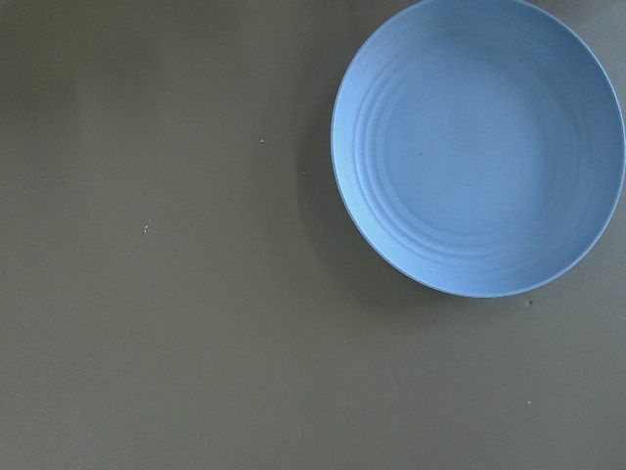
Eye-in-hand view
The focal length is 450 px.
So how far away from us is the point at (426, 37) in this picture?
=> ~0.35 meters
How far off is the point at (184, 443) from the point at (426, 37)?
=> ~0.35 meters
From this vantage point, how far off is the point at (496, 171)?
=> ~0.36 meters
Is the camera more than 0.14 meters away from the point at (438, 376)? Return a boolean.
=> True
Say the depth of the point at (351, 149).
=> ~0.34 meters
What's the depth of the point at (292, 293) in this frame?
=> ~0.34 meters
What's the z-distance of the point at (461, 113) from the camera?
=> ~0.36 meters
